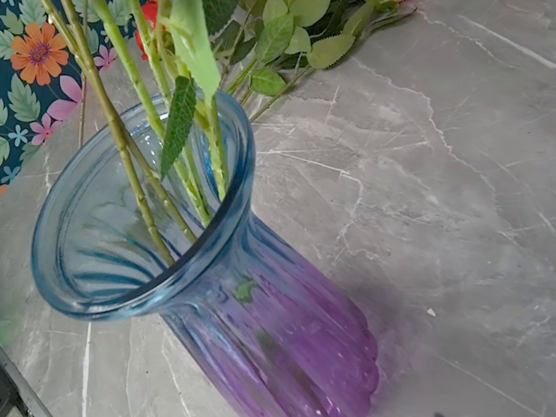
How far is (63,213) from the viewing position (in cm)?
18.5

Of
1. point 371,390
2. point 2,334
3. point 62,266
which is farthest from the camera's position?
point 2,334

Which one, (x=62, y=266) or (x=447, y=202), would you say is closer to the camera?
(x=62, y=266)

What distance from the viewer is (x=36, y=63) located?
73.7cm

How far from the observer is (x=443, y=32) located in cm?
47.1

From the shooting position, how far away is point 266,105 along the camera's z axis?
51.3 cm

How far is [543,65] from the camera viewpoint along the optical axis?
1.315ft

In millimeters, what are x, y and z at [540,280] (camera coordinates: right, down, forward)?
(171, 45, 306)

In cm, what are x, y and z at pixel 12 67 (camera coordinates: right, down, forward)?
(-45.8, -22.8, 70.8)

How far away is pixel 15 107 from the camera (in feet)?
2.387

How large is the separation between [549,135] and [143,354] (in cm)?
38.0

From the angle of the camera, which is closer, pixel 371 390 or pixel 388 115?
pixel 371 390

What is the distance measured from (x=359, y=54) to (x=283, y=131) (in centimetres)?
12.2

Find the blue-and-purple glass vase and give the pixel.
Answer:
[229, 301]

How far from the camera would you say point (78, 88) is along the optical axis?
2.649 ft

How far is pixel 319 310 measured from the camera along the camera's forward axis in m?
0.235

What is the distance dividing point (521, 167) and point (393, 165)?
0.316 feet

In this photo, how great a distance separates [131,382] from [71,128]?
0.468 metres
